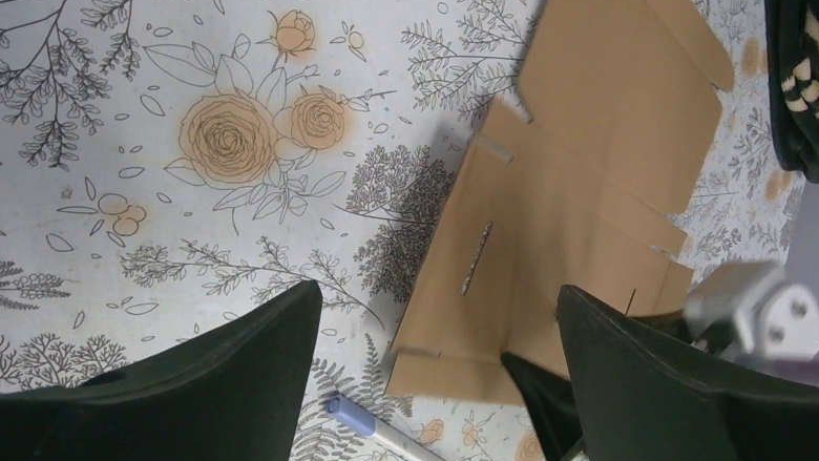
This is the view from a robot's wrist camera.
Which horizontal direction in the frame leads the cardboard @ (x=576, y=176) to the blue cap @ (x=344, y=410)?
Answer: left
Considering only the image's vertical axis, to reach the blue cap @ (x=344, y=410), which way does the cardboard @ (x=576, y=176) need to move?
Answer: down
